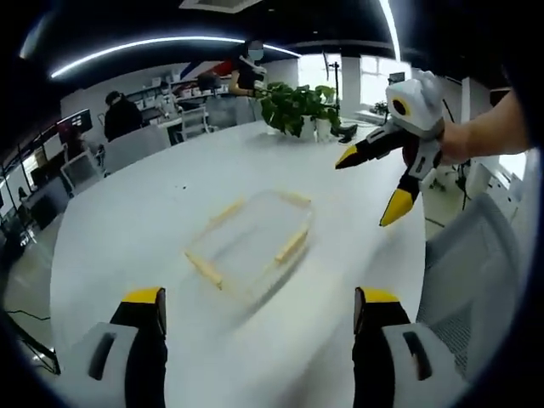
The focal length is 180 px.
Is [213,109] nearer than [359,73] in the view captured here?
Yes

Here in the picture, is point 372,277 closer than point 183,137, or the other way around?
point 372,277

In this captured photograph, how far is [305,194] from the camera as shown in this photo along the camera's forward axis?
16.47 inches

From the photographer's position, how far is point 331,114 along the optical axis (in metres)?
0.691

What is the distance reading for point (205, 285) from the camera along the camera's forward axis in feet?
0.751

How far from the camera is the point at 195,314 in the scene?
0.621 ft

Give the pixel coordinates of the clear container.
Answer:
(252, 243)

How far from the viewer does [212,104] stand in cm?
249.4

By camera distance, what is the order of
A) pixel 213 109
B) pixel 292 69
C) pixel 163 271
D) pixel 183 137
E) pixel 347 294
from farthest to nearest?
pixel 292 69 > pixel 183 137 > pixel 213 109 > pixel 163 271 > pixel 347 294

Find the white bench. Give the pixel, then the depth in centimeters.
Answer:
(127,221), 35.2 centimeters

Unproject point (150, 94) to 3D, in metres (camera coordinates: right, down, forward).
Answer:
(-3.647, -3.405, 3.849)

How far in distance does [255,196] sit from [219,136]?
2.413ft

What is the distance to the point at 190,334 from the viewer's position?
165mm

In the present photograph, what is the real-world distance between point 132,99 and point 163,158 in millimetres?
5482

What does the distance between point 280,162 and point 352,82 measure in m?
5.653

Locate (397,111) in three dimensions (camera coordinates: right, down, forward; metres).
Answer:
(0.171, -0.125, 0.170)

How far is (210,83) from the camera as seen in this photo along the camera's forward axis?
3.714 m

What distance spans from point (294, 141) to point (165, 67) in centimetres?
583.6

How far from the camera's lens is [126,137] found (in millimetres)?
1017
